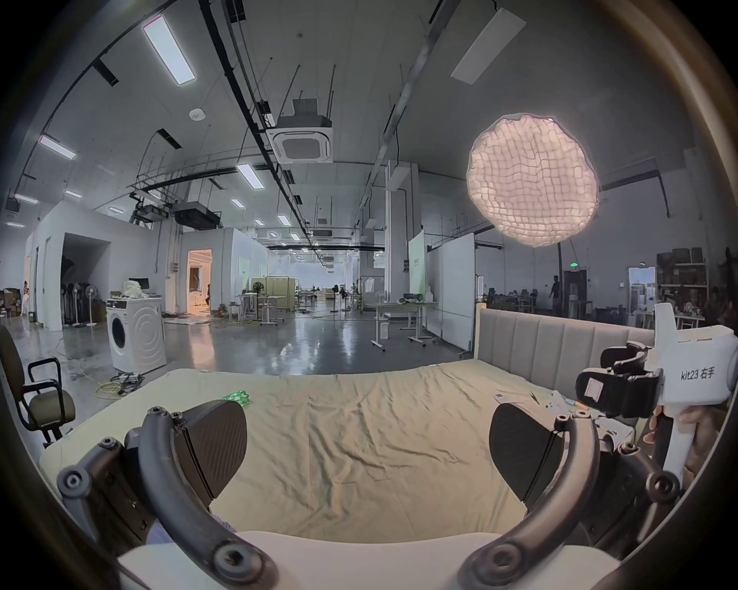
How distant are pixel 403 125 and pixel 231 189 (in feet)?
19.884

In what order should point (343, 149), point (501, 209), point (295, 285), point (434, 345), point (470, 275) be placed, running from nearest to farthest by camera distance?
1. point (501, 209)
2. point (470, 275)
3. point (434, 345)
4. point (343, 149)
5. point (295, 285)

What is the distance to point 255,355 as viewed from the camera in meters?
2.927

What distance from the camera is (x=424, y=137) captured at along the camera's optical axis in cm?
489.4

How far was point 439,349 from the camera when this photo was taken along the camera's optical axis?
3390mm

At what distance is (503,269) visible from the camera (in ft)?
27.609

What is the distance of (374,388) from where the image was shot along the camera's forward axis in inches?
40.12

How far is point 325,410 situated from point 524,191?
155.9 centimetres

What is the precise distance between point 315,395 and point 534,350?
109.9 centimetres

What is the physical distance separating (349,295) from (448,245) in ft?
14.911

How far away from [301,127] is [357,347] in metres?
3.628

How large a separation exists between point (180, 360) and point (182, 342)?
3.848 feet

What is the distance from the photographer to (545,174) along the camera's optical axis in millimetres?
823

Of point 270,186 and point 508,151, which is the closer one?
point 508,151

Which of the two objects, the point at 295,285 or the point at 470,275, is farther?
the point at 295,285

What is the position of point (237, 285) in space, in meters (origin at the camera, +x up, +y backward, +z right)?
(0.330, -6.380, -4.349)

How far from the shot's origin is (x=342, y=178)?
701.4 centimetres

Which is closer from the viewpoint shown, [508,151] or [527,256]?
[508,151]

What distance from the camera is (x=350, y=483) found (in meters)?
0.415

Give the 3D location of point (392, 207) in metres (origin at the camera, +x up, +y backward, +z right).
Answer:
(2.747, -6.400, 0.702)

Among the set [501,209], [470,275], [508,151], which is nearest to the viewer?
[508,151]

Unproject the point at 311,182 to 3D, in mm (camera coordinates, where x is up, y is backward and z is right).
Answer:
(4170, -7160, -2136)

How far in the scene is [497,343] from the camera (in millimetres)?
1169
